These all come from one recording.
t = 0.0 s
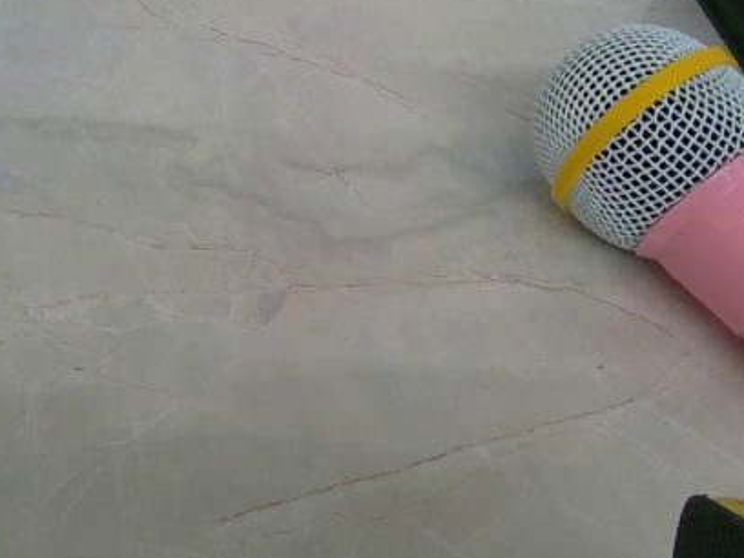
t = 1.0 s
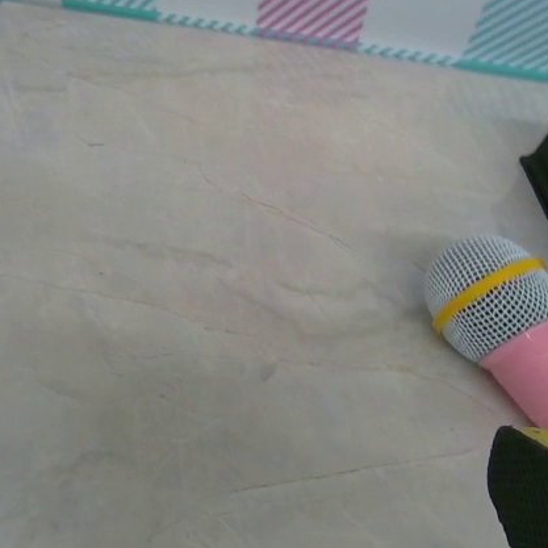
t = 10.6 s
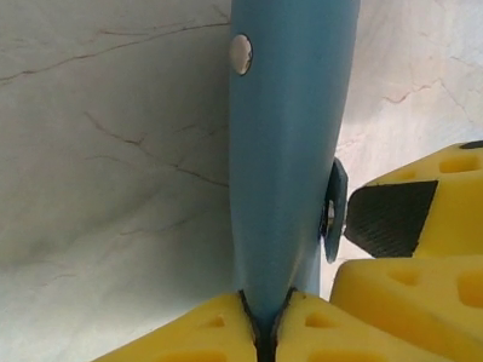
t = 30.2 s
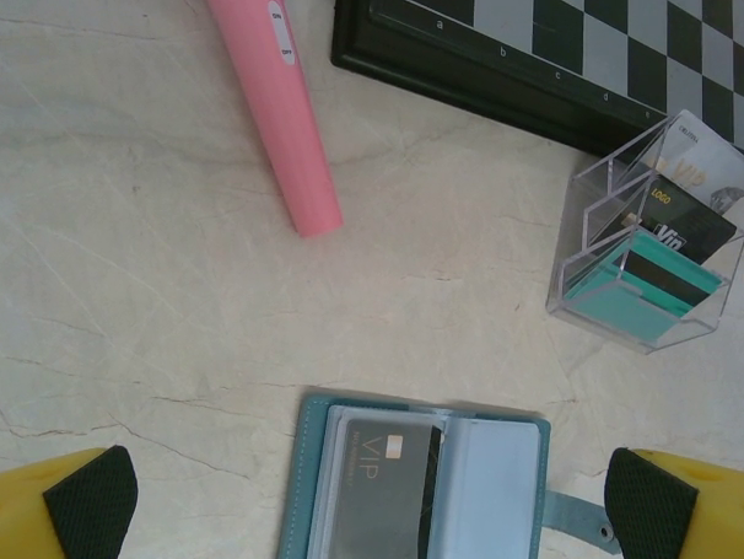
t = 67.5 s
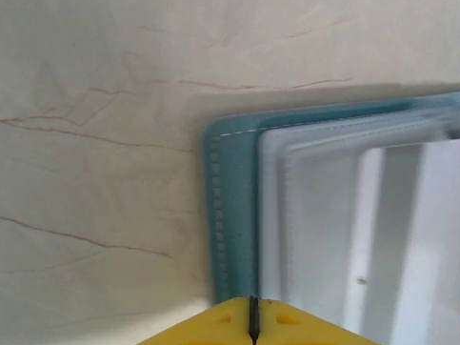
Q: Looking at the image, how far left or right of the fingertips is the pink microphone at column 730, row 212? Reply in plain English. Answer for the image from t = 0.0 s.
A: 8.9 cm to the right.
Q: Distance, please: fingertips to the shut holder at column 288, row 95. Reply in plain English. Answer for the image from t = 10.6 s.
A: Approximately 4.6 cm.
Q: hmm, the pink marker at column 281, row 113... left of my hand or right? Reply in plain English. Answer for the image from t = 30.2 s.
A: Left.
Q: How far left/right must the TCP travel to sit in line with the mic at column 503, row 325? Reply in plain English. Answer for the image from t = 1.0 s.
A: Maybe 10.7 cm to the right.
